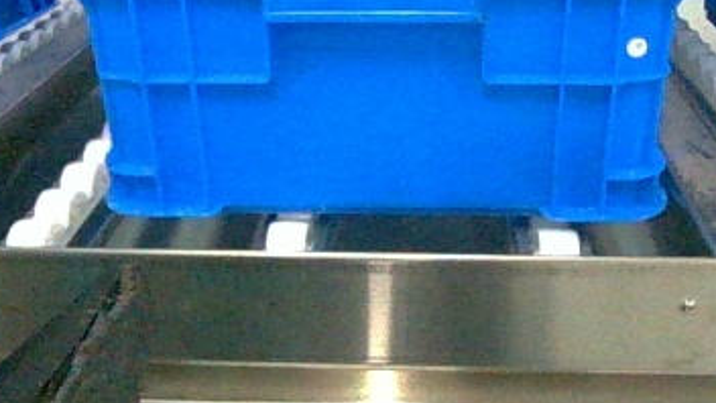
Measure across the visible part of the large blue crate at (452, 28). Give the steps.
Actual size ≈ 29.1 cm
Edges: (89, 25), (673, 30)
Size in the image = √((673 − 89)² + (30 − 25)²) = 584 px
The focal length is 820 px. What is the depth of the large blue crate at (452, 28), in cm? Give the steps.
Depth = focal length × actual size / size in the image = 820 × 29.1 / 584 = 40.9 cm
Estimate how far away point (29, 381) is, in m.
0.079
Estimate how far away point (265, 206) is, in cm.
45.3
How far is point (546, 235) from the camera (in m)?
0.445
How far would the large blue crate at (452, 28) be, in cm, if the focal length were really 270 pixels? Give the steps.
Depth = focal length × actual size / size in the image = 270 × 29.1 / 584 = 13.5 cm
